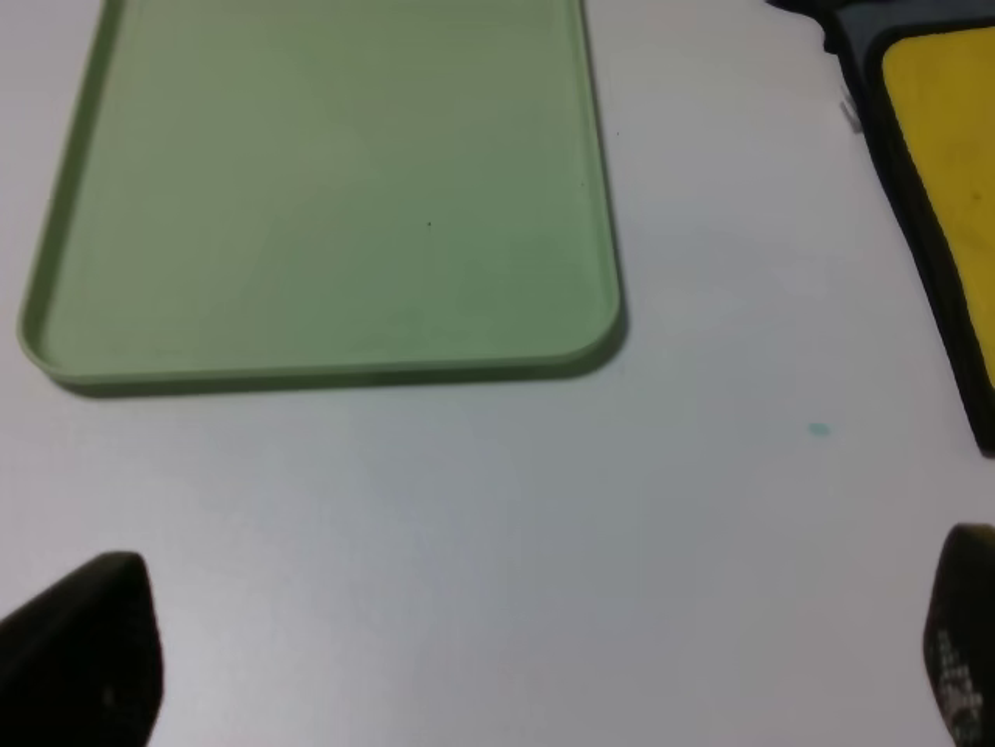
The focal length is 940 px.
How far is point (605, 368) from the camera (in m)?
0.403
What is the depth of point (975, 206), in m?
0.436
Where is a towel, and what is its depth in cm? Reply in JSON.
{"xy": [944, 140], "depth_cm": 45.7}
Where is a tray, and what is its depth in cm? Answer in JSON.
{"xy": [327, 187], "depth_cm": 45.8}
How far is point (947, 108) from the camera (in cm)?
46.7
